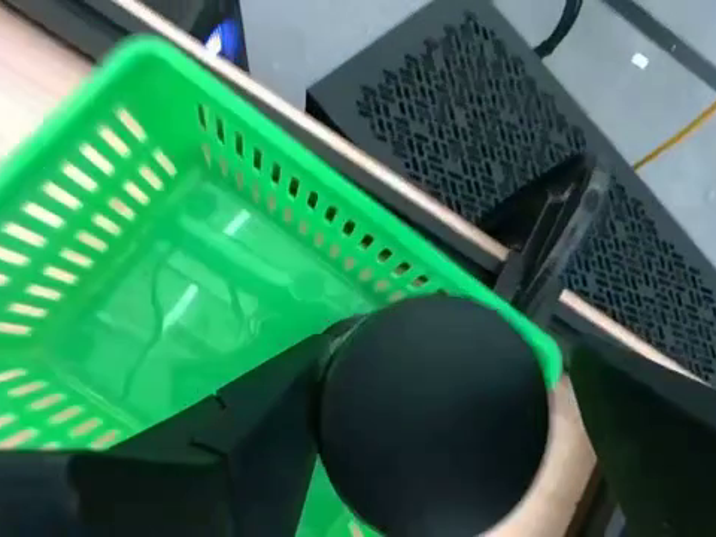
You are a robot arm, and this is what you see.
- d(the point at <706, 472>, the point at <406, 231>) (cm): 9.3
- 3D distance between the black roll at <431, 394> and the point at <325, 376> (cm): 2.2
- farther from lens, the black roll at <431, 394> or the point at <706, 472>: black roll at <431, 394>
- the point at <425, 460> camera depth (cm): 8.2
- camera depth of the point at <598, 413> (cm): 8.9
